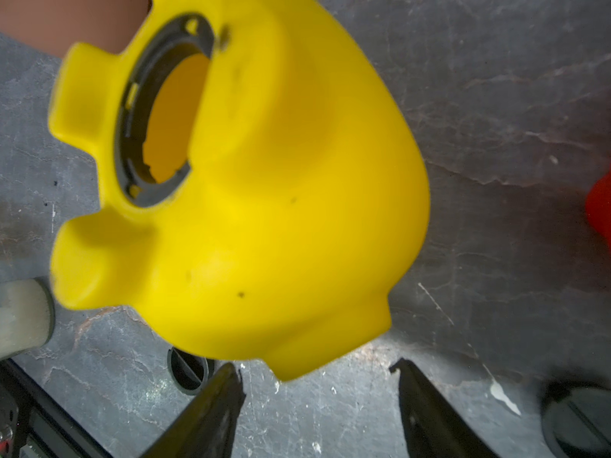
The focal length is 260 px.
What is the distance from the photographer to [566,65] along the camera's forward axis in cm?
10.2

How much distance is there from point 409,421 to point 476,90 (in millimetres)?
132

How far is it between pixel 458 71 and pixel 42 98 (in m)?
0.356

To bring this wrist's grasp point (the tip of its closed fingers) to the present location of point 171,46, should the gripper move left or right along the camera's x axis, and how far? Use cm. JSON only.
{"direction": "left", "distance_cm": 3.9}

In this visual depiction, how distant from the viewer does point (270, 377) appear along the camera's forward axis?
0.163 metres

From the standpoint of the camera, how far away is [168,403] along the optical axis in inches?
7.82

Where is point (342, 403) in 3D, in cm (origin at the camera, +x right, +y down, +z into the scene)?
(2.1, 9.2, 14.4)

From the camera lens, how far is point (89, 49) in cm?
7.7

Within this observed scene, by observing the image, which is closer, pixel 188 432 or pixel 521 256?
pixel 188 432

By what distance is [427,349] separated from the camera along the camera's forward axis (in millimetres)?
126

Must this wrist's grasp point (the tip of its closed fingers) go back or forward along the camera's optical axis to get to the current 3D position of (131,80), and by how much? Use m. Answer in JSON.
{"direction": "back", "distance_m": 0.024}

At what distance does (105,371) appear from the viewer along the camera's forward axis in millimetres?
228

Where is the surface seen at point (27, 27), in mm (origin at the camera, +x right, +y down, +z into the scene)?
(-148, -101, 144)

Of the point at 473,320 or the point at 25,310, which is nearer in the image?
the point at 473,320

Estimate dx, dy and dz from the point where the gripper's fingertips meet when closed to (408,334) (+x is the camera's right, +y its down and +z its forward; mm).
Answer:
(48, 0, 34)

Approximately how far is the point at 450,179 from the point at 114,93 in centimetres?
13.3

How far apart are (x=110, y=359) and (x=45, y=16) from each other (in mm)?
226

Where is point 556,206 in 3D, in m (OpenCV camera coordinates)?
(0.108, -0.009, 0.104)

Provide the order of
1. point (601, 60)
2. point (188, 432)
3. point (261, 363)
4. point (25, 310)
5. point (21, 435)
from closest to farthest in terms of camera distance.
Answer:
point (188, 432) → point (601, 60) → point (261, 363) → point (25, 310) → point (21, 435)

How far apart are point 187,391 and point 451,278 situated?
18.4cm

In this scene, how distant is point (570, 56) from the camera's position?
0.102 metres

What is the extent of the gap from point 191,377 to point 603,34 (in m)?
0.278

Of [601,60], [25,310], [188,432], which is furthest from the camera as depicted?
[25,310]

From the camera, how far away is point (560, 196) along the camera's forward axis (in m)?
0.104

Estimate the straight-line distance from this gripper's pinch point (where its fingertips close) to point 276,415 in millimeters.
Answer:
91

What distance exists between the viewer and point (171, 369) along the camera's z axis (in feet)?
0.613
